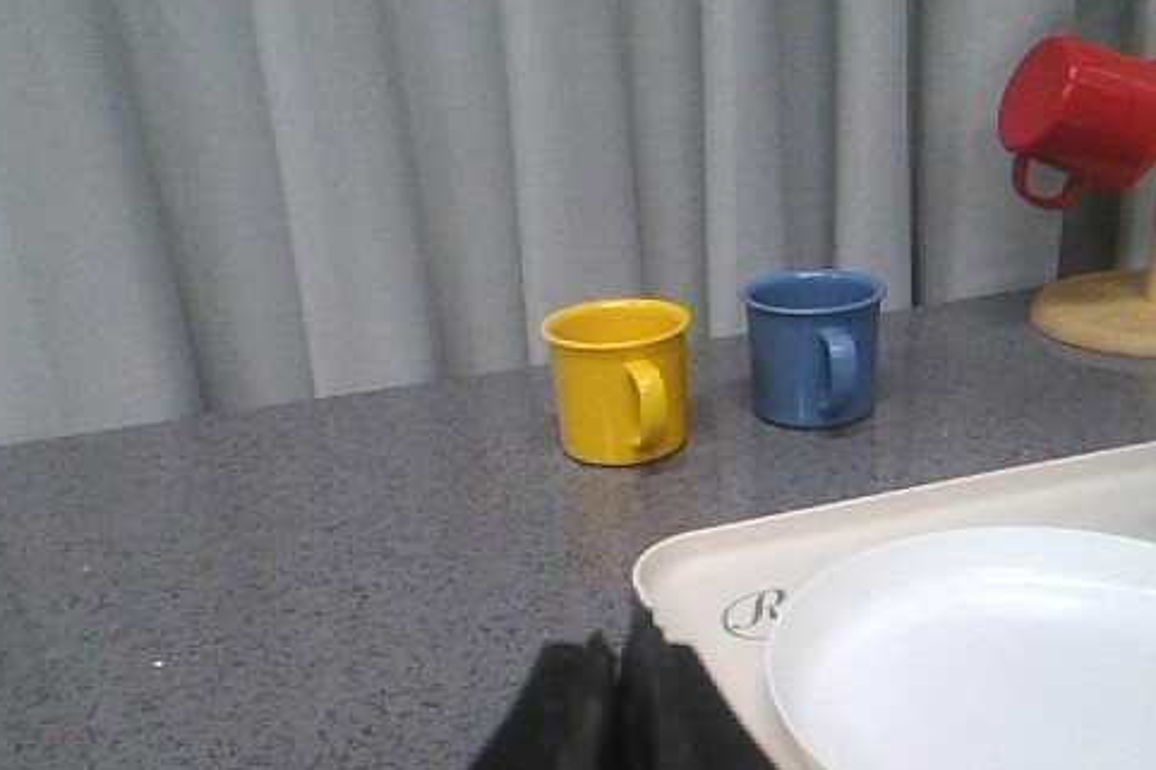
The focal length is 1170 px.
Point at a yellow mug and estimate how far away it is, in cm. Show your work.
Pixel: (617, 346)
Opposite edges: (555, 381), (687, 381)
Size in pixels = 687 - 555 = 132 px
Actual size ≈ 6.8 cm
Depth = focal length × actual size / size in pixels = 1170 × 6.8 / 132 = 60.3 cm
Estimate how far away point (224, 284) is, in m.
0.716
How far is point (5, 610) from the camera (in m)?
0.518
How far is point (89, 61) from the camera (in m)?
0.639
